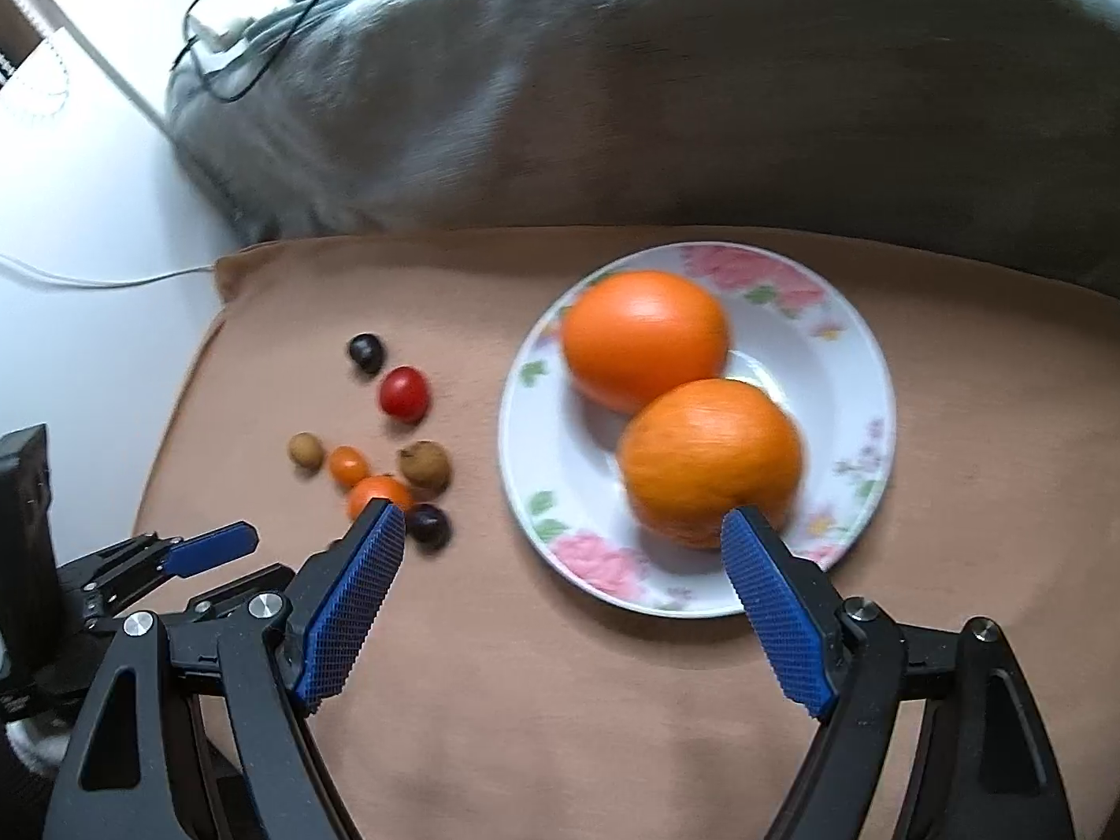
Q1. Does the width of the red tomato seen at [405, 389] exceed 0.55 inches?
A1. Yes

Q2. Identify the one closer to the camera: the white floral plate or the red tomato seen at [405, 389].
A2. The white floral plate

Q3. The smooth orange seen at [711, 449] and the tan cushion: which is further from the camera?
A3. The tan cushion

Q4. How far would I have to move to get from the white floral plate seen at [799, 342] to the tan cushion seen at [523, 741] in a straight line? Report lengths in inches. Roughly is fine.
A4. ~9 inches

